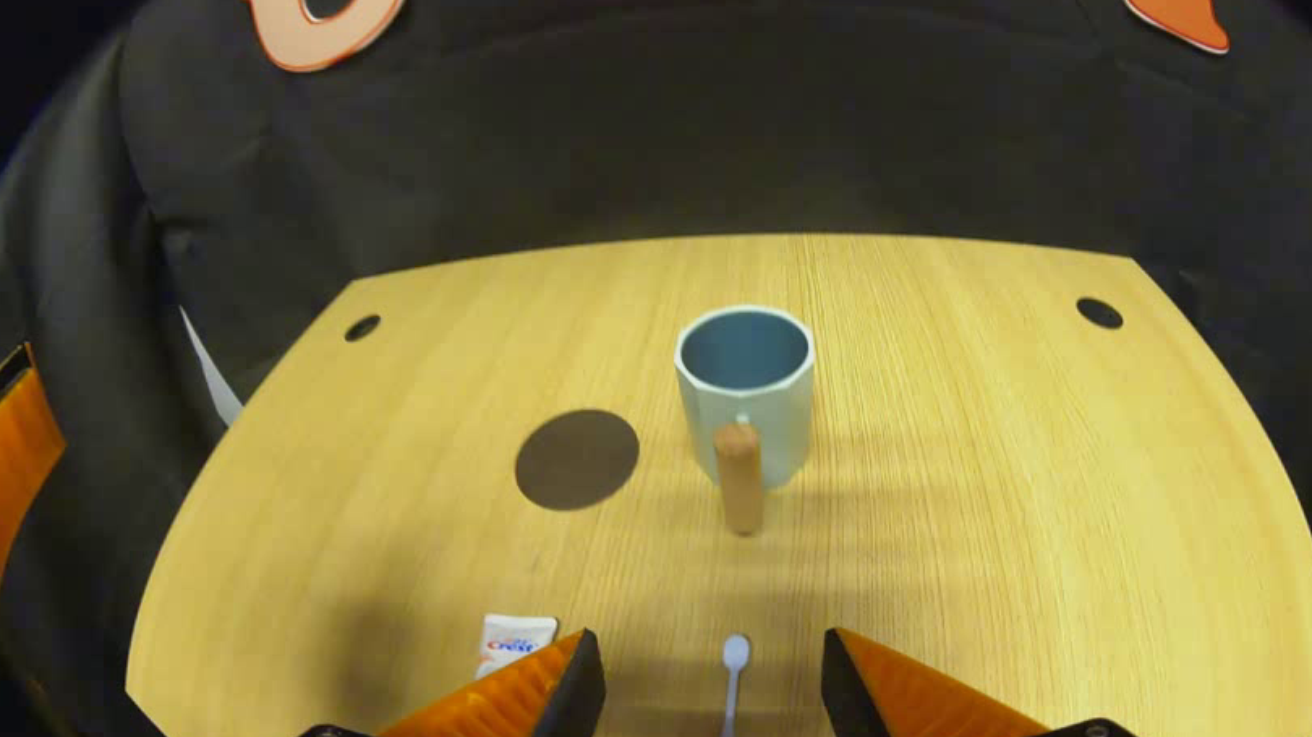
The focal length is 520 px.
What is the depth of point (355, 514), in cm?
33.1
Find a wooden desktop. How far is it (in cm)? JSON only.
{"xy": [1040, 520], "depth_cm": 26.4}
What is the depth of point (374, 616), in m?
0.268
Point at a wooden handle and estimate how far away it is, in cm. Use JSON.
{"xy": [741, 478], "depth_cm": 24.9}
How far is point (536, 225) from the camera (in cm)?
58.1
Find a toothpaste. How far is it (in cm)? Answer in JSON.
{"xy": [515, 640], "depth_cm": 24.7}
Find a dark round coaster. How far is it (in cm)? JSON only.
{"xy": [577, 460], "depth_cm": 34.9}
